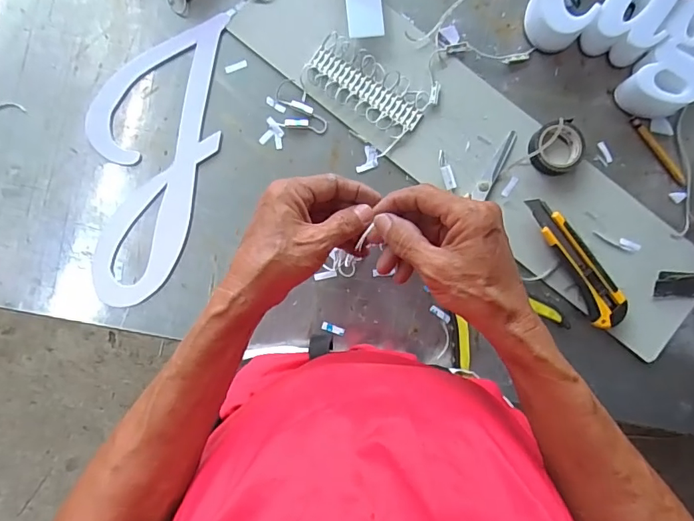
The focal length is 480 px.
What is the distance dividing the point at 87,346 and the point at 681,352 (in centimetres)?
130.3

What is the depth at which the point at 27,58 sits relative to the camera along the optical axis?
531 millimetres

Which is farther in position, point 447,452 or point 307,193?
point 307,193

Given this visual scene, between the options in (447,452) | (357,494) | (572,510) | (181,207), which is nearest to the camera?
(357,494)

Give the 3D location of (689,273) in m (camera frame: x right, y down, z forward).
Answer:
(0.378, 0.014, 0.526)

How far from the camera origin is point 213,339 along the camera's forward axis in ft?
1.127

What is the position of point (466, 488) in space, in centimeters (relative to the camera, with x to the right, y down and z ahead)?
(7.1, 13.5, 28.2)

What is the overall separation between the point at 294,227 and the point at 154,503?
21.9 centimetres

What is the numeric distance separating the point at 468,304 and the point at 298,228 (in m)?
0.135

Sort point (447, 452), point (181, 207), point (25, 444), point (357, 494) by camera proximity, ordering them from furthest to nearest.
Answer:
point (25, 444) → point (181, 207) → point (447, 452) → point (357, 494)

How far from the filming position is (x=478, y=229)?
32.2 cm

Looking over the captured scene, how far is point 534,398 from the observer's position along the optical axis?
339mm

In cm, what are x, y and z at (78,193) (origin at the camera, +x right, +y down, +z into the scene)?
(-29.7, -7.5, 52.6)

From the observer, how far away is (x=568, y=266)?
1.723 feet

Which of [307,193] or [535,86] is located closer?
[307,193]

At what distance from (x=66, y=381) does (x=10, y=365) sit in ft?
0.501

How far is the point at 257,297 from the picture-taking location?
0.349m

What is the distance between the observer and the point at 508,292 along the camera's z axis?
0.328 meters

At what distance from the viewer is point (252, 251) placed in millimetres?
351

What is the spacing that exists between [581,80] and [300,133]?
330mm

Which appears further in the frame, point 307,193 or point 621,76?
point 621,76

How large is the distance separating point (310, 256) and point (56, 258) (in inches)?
13.40

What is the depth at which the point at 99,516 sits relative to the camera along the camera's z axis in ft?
1.020
